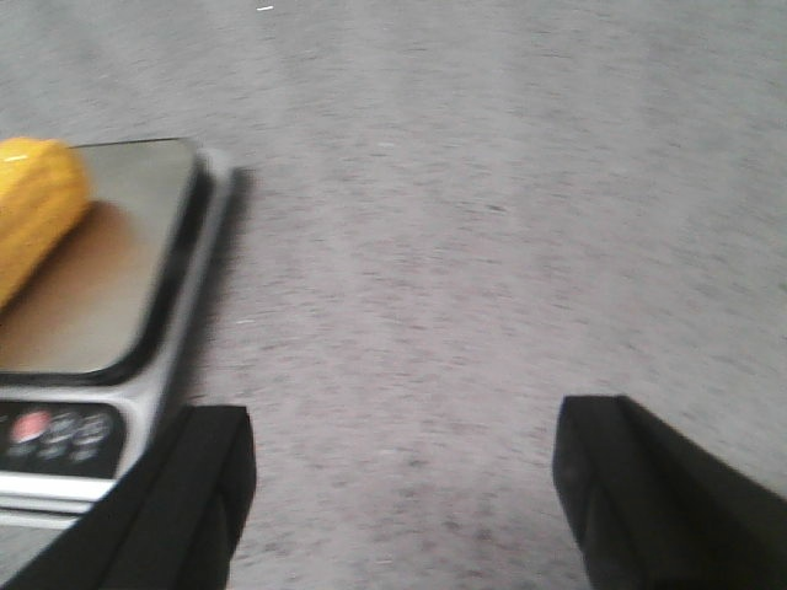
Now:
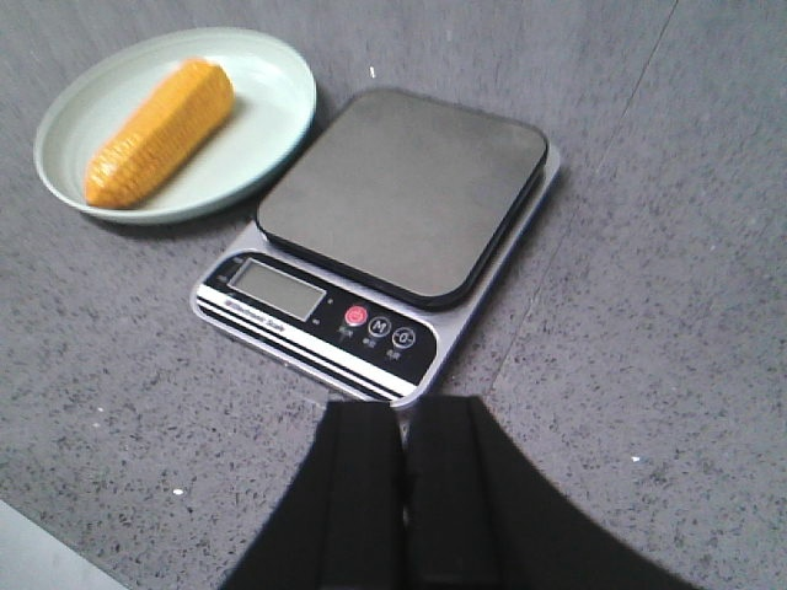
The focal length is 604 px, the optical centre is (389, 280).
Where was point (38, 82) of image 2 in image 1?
out of view
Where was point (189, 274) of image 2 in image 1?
out of view
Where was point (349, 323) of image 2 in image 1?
[20, 439]
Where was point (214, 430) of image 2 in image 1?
out of view
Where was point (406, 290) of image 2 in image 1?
[73, 373]
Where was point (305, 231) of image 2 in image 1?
out of view
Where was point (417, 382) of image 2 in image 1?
[113, 475]
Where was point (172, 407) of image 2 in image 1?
out of view
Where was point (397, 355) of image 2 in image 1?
[89, 453]
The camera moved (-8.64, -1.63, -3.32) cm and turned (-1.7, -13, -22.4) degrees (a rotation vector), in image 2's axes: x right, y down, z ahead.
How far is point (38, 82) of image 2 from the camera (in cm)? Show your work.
In image 1: out of view, so can't triangulate
Estimated depth ~ 53.3 cm
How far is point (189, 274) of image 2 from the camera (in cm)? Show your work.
In image 1: out of view, so can't triangulate
Estimated depth ~ 38.6 cm
